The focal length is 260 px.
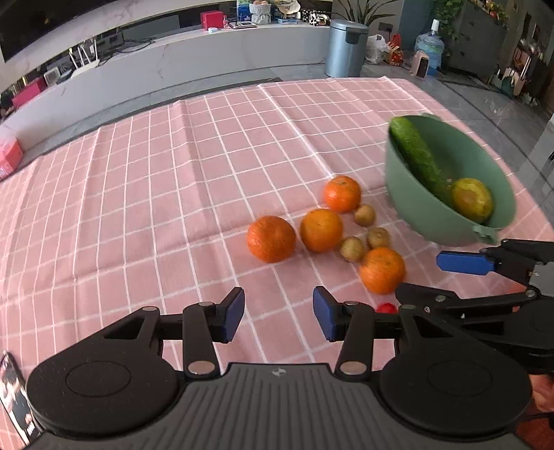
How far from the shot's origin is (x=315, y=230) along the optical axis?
247 mm

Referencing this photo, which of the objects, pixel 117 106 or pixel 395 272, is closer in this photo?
pixel 395 272

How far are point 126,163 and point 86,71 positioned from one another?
1372 mm

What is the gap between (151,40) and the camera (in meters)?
1.191

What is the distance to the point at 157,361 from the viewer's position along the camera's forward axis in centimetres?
5.9

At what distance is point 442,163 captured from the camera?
338 mm

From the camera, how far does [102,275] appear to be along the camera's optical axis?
0.788ft

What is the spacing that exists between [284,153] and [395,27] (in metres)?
2.490

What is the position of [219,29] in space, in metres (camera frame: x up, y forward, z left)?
(1.258, 1.228, 0.366)

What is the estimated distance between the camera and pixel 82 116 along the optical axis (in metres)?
1.176

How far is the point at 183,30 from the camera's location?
1275mm

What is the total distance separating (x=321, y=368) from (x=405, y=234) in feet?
0.877

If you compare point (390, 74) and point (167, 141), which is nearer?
point (167, 141)

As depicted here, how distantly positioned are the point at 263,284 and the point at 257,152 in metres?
0.198

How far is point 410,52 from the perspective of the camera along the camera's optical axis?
1.873 meters

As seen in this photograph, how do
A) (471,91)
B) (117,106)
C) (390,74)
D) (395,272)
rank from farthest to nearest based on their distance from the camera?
(471,91), (390,74), (117,106), (395,272)

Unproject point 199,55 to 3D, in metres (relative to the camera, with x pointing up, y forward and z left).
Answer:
(1.064, 1.258, 0.480)
